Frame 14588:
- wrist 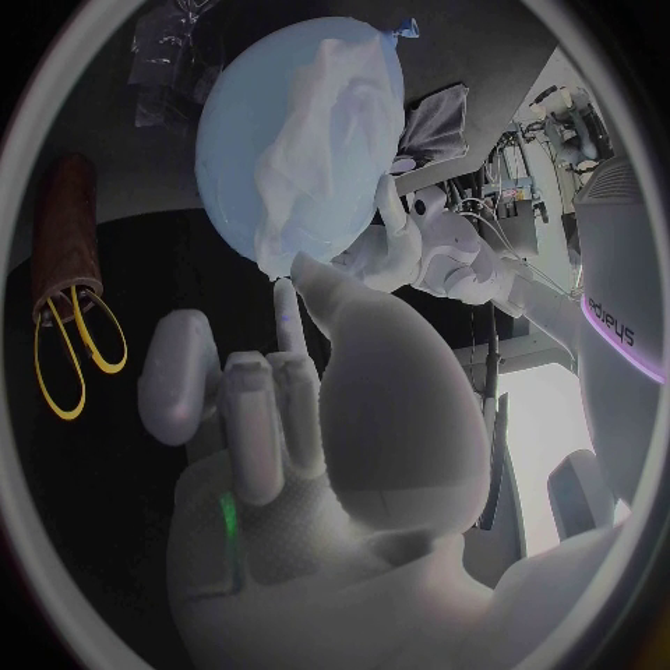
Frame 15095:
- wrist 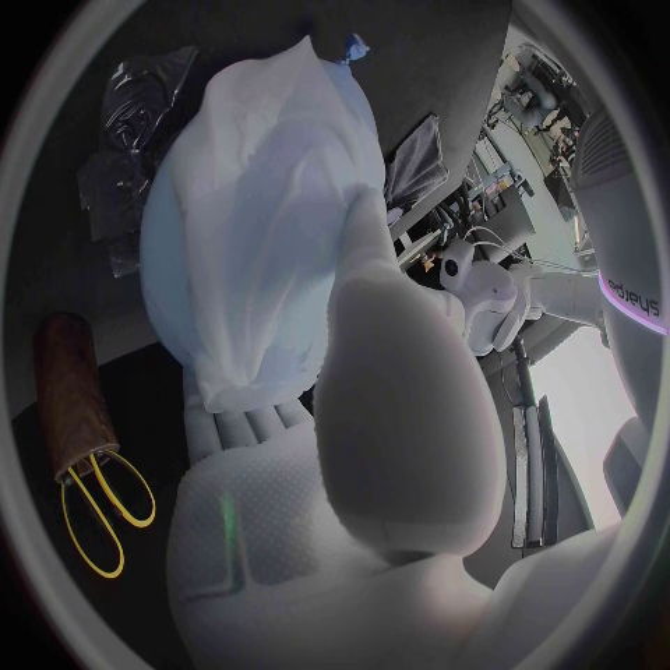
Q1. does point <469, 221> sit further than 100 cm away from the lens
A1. No

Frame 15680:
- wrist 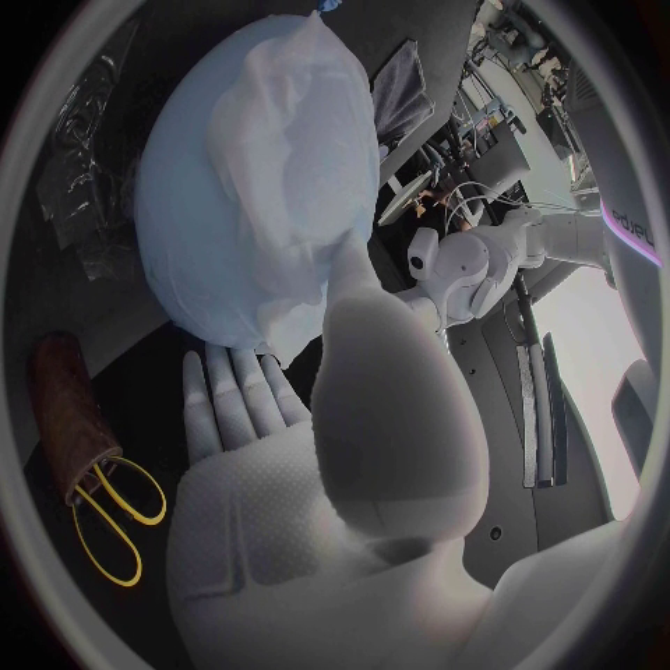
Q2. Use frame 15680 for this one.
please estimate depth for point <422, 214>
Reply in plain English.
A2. Roughly 204.7 cm from the viewpoint.

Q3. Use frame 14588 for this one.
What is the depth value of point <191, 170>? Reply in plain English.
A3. About 20.0 cm.

